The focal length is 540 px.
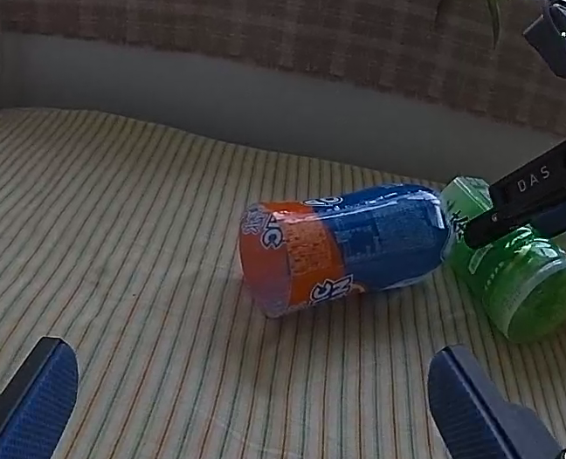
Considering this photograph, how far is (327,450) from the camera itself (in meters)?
0.242

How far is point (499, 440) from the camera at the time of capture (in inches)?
3.23

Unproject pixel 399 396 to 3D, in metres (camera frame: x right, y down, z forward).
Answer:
(0.064, 0.090, 0.278)

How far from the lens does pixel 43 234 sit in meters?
0.324

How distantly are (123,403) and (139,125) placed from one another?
296 mm

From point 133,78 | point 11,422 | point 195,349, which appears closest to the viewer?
point 11,422

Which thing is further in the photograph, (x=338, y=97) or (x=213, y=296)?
(x=338, y=97)

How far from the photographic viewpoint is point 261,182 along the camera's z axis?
429 millimetres

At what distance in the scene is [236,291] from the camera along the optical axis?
32.3 cm

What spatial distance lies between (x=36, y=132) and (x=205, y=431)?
1.044 ft

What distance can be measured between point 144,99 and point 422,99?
27.1 cm

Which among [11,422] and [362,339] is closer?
[11,422]

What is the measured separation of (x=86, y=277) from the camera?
30.3cm

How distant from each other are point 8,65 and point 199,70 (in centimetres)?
20.5

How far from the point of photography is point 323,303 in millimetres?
327

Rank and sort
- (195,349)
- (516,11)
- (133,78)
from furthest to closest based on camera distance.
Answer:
(133,78) → (516,11) → (195,349)

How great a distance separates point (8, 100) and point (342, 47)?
350 mm

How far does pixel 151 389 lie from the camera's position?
250 mm

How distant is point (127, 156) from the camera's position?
0.426 meters

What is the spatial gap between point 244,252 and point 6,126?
269 mm

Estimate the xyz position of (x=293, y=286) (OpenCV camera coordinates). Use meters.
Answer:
(0.005, 0.030, 0.280)

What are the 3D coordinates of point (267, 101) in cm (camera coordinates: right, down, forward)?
(-1.4, -12.2, 50.4)

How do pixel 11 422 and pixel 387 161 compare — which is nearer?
pixel 11 422
